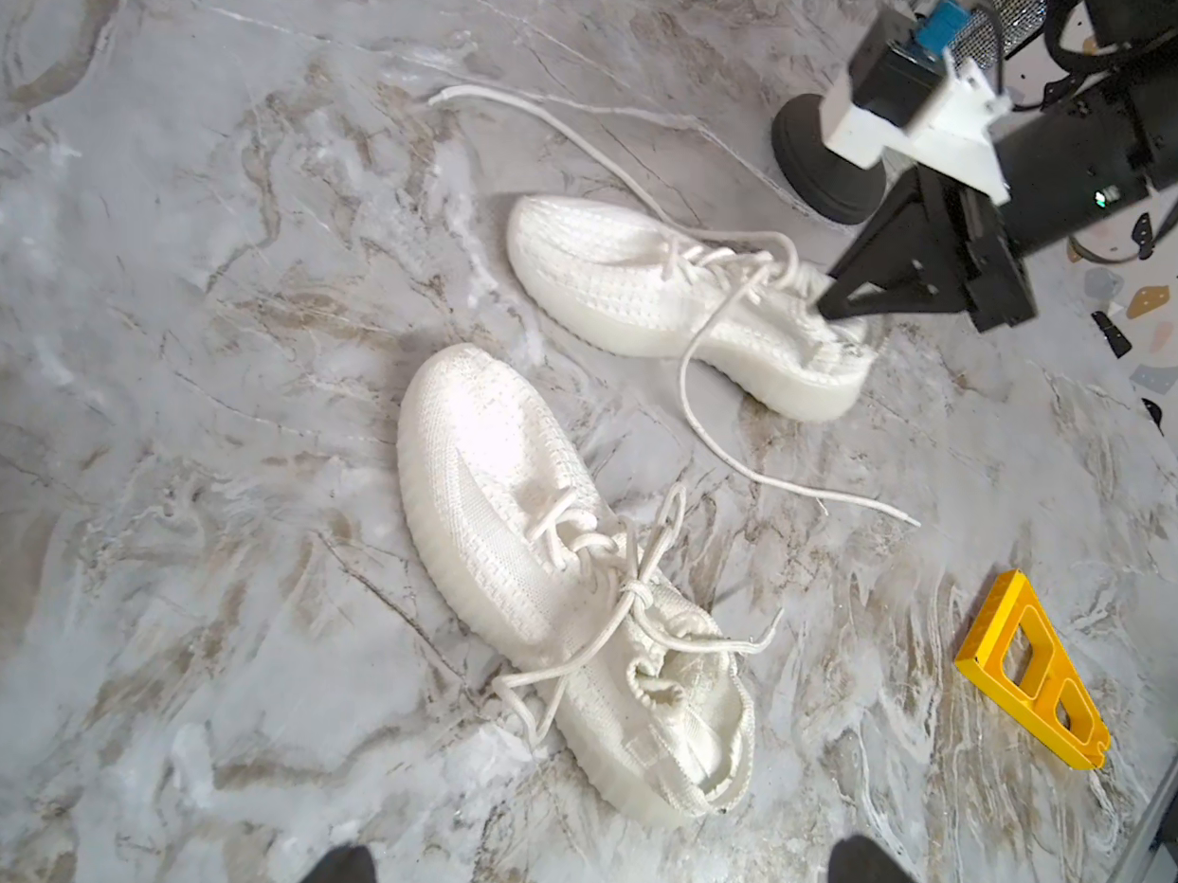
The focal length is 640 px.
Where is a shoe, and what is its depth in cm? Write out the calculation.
Location: (541, 568)
Endpoints: (447, 347), (720, 811)
Size in pixels = √((720 − 447)² + (811 − 347)²) = 538 px
Real size ≈ 23.2 cm
Depth = focal length × real size / size in pixels = 640 × 23.2 / 538 = 27.6 cm
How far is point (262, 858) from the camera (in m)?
0.244
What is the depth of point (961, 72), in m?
0.283
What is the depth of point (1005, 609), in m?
0.451
